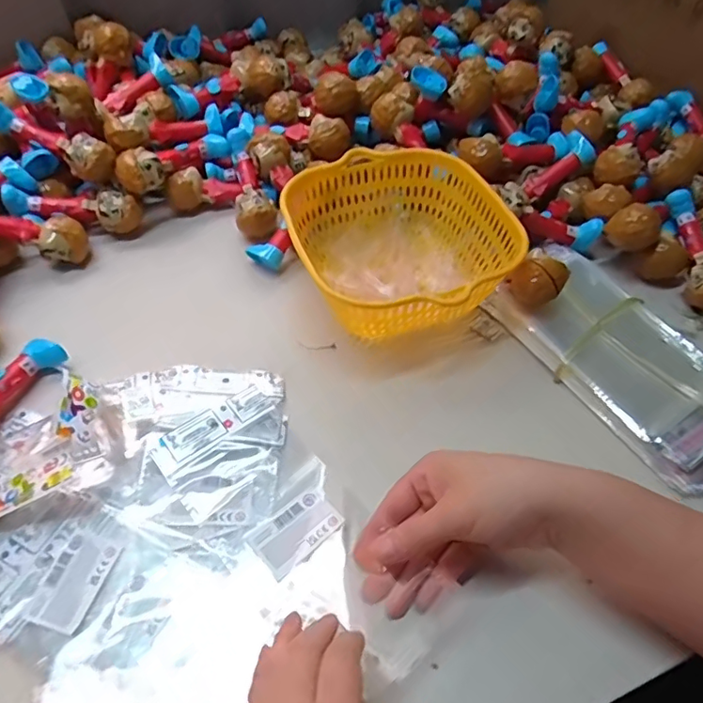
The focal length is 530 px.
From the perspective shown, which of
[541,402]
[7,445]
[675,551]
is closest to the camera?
[675,551]

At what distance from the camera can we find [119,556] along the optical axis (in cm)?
36.7

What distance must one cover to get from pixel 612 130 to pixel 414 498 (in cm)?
50.1

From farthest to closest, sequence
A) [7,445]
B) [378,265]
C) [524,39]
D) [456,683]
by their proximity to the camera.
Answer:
[524,39] > [378,265] > [7,445] > [456,683]

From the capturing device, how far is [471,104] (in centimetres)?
57.7

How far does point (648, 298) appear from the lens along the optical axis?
53.7cm

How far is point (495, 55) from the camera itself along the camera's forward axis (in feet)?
2.367

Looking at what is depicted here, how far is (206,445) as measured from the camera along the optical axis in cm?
41.2

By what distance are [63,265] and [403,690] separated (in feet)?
1.607

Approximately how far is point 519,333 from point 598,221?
15.0 centimetres

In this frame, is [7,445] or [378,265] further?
[378,265]

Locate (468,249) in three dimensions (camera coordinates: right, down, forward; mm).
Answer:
(118, -103, 541)

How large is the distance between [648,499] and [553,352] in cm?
17.8

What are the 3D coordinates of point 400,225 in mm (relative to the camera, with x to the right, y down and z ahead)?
(53, -136, 574)

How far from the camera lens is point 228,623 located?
0.341 meters

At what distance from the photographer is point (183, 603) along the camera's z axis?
1.146ft

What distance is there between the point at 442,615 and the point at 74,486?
0.277 m

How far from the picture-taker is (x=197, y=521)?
0.380 metres

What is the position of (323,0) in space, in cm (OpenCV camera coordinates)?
(-4.3, -53.8, 82.0)

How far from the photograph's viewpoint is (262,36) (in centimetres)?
79.5

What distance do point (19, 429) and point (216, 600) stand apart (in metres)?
0.218

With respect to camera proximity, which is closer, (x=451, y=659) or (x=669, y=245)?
(x=451, y=659)

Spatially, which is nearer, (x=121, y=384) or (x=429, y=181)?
(x=121, y=384)
